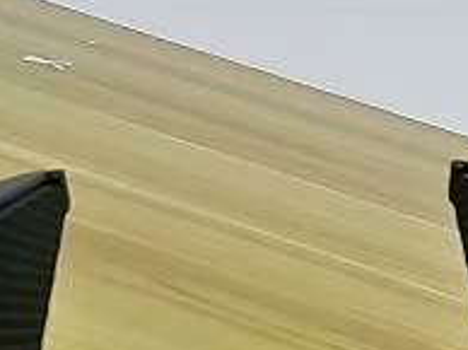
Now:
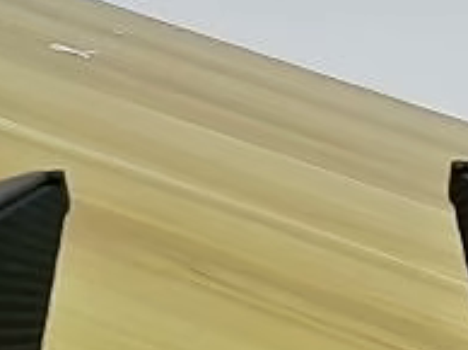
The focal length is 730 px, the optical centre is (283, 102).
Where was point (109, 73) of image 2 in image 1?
[84, 85]
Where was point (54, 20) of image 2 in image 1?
[28, 32]
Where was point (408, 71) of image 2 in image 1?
[386, 79]
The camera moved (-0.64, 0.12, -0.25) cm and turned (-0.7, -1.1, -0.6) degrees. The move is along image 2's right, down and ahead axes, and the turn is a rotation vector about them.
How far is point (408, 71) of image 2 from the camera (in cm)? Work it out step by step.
Same point in image 1: (386, 79)
Lens distortion: small
With the camera's turn undone = (386, 79) rotated by (0.7, 1.1, 0.6) degrees = (401, 71)
Shift in x = 401 - 408 = -7 px, too small to triangulate
Depth by eye ~ 61.0 cm
